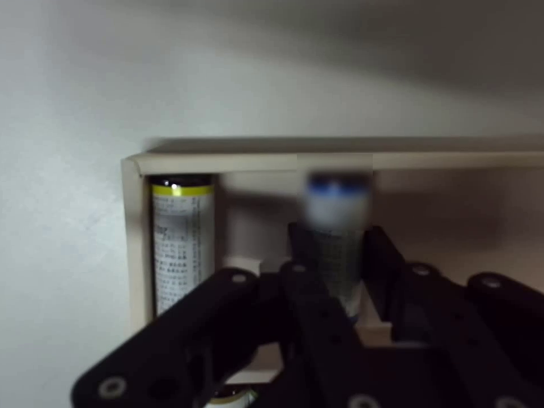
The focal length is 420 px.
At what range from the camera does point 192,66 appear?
0.546ft

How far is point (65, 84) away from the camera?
0.540ft

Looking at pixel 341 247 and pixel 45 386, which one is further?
pixel 45 386

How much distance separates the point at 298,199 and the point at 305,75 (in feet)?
0.170

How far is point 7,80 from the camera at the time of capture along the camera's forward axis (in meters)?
0.163

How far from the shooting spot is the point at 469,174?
18.4 cm

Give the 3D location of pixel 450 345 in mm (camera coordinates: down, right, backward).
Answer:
(30, 38, -89)

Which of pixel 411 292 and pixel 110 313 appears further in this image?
pixel 110 313

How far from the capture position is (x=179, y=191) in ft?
0.509

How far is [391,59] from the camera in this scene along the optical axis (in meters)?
0.172

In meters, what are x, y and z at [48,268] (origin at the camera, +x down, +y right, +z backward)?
(0.028, -0.098, -0.180)

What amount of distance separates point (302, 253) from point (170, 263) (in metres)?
0.054

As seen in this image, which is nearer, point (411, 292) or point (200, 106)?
point (411, 292)

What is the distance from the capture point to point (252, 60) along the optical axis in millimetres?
168

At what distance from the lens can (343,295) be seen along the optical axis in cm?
15.8

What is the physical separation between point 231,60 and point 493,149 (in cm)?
11.9

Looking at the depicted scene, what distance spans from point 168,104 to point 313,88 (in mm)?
60

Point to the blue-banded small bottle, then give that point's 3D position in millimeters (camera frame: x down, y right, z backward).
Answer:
(339, 212), at (3, 25, -153)
